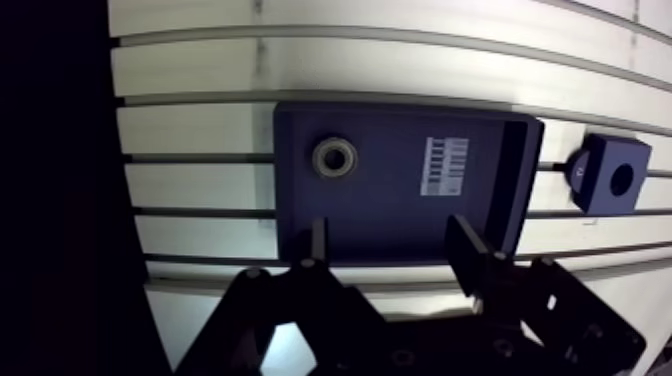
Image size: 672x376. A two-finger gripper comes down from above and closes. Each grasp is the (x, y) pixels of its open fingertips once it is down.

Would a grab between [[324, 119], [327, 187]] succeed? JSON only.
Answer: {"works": true}

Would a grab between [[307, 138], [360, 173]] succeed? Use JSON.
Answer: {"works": true}

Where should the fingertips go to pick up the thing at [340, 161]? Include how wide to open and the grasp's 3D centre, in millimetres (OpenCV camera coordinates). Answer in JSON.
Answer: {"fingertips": [[298, 159], [368, 149]], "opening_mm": 54, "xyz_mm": [9, -29, 291]}

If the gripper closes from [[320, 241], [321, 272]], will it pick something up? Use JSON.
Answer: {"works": false, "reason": "misses"}

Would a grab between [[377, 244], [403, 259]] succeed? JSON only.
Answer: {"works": false, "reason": "finger_hits_object"}

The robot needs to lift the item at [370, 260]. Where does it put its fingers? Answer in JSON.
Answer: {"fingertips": [[382, 269], [393, 235]]}

